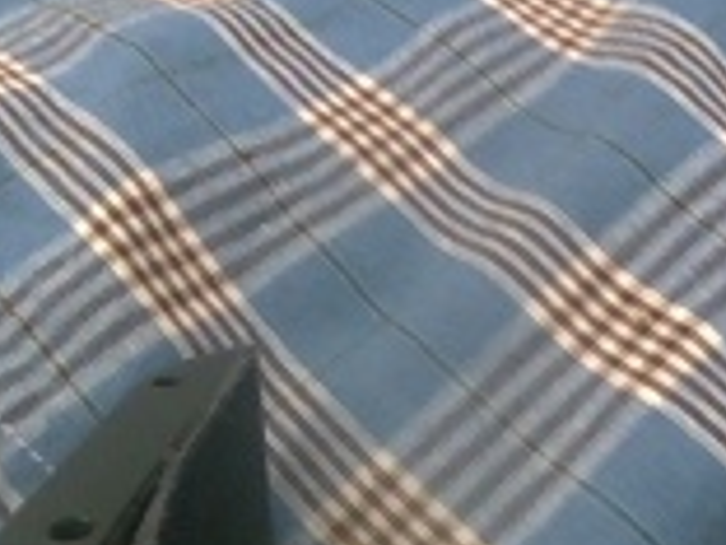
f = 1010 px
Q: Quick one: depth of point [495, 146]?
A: about 14.8 centimetres
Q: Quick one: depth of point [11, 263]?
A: about 12.1 centimetres
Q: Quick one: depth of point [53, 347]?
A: about 12.0 centimetres
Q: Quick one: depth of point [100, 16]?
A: about 16.4 centimetres
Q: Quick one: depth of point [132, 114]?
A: about 14.8 centimetres
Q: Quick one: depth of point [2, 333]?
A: about 12.1 centimetres
